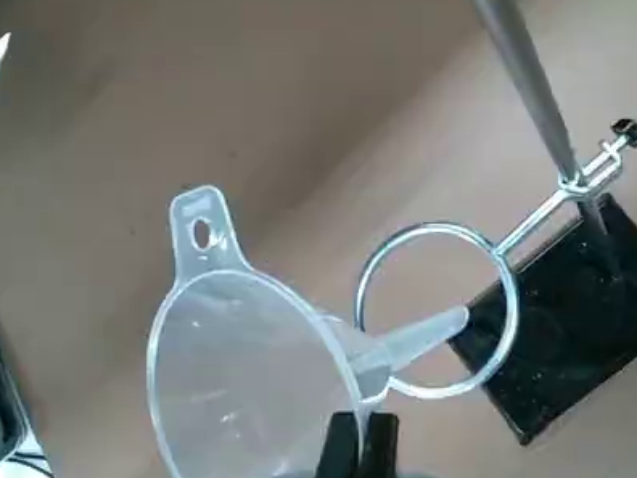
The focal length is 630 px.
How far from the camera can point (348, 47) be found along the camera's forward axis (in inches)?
29.07

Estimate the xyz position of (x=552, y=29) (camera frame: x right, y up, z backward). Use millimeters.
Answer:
(241, 216, -619)

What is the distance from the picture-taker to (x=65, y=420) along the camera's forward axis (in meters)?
0.832

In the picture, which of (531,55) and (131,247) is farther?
(131,247)

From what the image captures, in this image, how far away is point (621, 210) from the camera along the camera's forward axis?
545 mm

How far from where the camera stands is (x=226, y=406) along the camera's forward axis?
0.220 m

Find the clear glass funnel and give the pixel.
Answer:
[245,364]

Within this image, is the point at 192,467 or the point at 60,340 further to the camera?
the point at 60,340

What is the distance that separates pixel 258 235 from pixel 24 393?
40.2 centimetres

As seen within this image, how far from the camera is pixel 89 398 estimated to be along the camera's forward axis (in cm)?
81.9

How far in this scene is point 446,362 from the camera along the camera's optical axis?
1.978ft

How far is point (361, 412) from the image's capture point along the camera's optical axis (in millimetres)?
156

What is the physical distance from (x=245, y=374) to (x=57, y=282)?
29.36 inches

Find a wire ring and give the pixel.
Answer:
[438,309]

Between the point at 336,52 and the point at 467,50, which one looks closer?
the point at 467,50

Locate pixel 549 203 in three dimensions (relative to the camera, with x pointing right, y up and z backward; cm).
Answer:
(10.4, 1.6, -27.1)

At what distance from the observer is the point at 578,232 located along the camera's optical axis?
55.4 cm

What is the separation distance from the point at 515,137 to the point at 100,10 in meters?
0.670

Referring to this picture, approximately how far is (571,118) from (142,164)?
1.804ft
